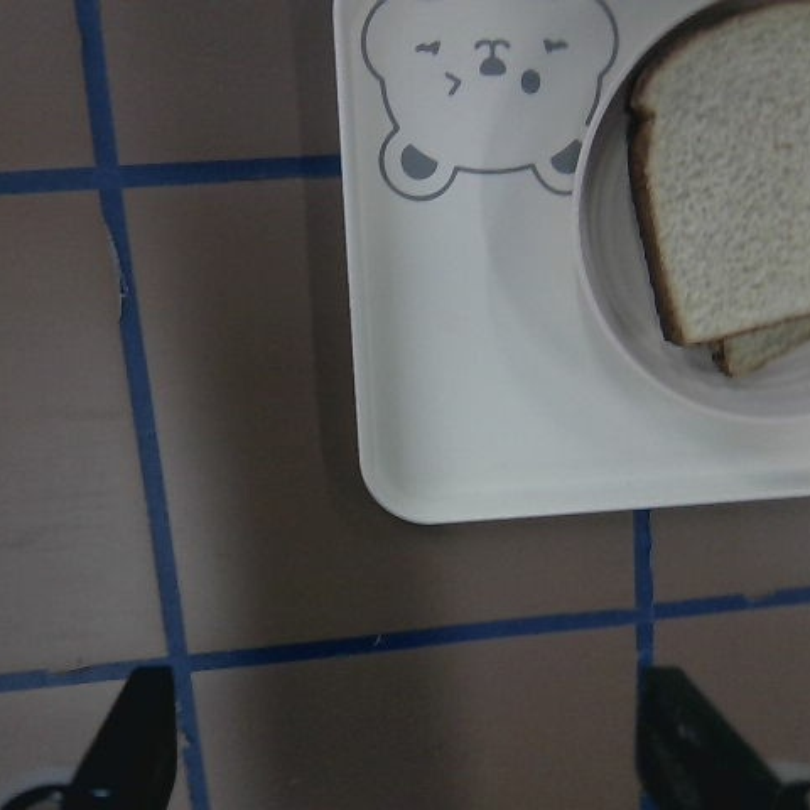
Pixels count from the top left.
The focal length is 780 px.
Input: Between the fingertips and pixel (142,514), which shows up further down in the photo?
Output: the fingertips
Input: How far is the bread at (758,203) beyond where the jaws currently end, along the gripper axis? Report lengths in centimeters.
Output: 21.2
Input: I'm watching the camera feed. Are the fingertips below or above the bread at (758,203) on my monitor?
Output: below
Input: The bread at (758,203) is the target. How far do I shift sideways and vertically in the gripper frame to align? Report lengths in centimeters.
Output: right by 17.6, up by 12.8
